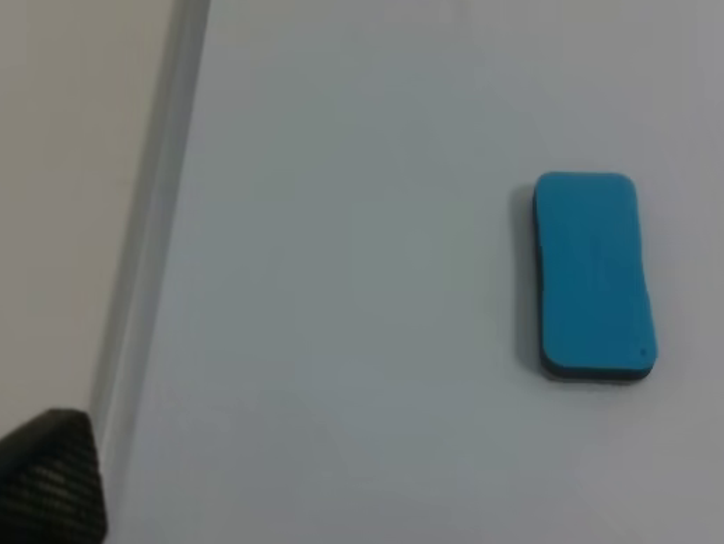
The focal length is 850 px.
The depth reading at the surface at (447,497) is 32.9 centimeters.
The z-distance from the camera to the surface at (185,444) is 34.3 centimeters.
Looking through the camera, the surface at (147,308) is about 38.1 centimeters away.
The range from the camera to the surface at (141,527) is 32.2 centimeters.
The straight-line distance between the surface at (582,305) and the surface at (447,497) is 9.7 centimeters.
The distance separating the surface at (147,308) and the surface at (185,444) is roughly 7.0 centimeters.
